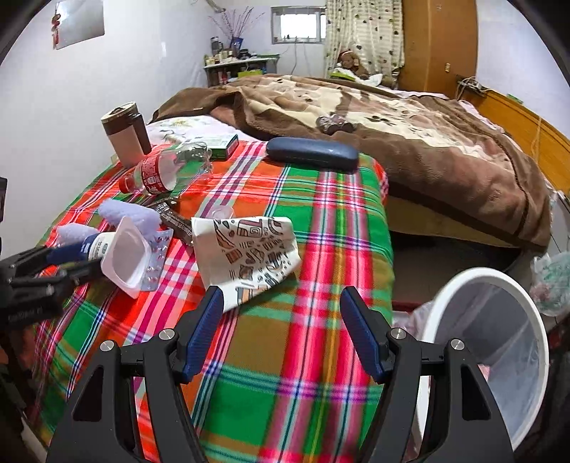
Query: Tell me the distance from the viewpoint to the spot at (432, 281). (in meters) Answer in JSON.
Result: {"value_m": 0.688}
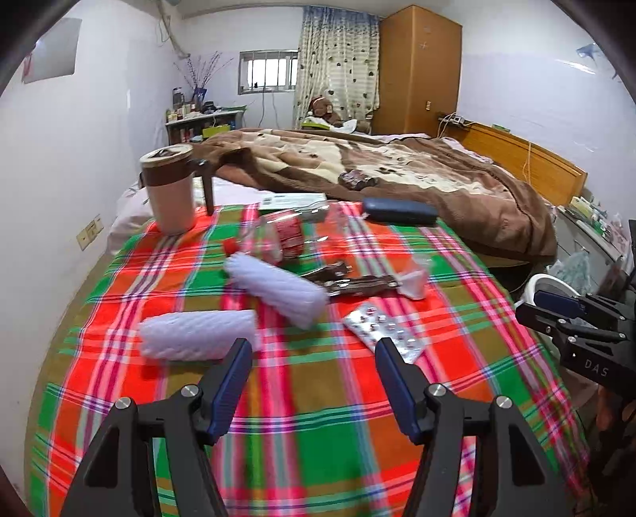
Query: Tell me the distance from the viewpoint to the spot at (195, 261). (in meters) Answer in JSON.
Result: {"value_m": 0.292}
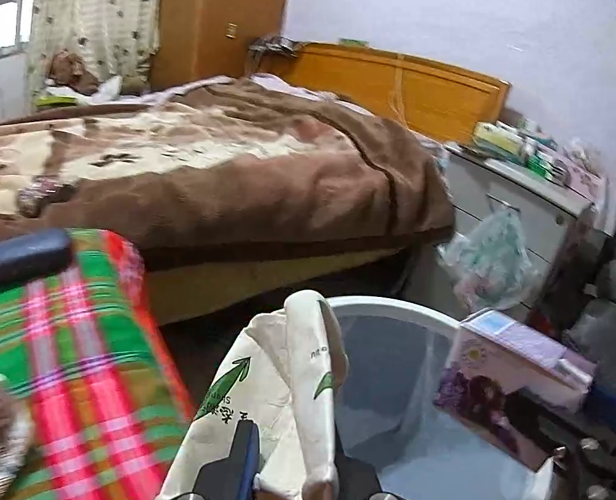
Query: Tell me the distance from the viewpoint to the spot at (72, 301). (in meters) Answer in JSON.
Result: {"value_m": 0.269}
